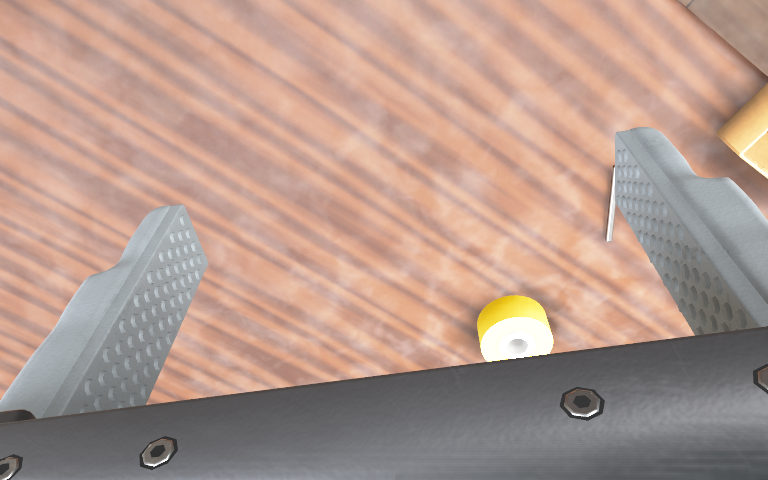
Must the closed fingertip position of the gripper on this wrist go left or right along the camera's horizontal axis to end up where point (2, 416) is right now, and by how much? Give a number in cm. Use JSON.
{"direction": "left", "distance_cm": 6.5}

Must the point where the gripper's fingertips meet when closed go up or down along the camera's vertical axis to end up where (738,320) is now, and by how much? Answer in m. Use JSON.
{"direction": "down", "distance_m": 0.023}

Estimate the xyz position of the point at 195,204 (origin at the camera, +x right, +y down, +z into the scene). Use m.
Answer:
(-0.196, -0.037, 0.650)

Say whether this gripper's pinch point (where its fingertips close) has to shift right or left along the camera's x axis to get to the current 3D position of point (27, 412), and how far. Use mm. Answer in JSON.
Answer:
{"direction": "left", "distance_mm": 62}

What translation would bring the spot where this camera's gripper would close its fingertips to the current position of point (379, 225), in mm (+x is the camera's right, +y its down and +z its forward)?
(-8, -5, 495)

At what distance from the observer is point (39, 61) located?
22.49 inches

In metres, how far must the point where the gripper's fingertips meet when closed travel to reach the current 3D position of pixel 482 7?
0.427

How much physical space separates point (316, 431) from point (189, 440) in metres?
0.016

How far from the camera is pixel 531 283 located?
69.7 cm

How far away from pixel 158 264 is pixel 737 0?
141.2 centimetres

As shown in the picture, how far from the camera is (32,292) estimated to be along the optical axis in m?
0.717

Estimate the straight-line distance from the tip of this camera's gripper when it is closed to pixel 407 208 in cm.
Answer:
48.4

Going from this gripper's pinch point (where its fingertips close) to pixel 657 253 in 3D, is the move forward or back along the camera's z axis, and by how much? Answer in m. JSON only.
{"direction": "back", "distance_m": 0.031}

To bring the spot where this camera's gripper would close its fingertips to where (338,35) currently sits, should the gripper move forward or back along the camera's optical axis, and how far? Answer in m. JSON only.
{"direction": "forward", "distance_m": 0.389}

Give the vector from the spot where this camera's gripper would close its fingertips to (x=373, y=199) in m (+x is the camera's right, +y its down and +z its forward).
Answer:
(-0.014, -0.032, 0.478)

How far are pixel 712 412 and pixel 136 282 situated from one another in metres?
0.113

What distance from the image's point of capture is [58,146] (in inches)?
24.29

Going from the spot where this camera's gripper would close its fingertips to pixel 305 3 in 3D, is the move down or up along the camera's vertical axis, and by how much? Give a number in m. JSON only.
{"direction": "up", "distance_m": 0.194}

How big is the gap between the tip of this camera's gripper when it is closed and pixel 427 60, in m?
0.429

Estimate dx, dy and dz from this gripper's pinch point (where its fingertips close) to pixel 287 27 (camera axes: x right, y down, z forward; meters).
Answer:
(-0.089, -0.177, 0.386)
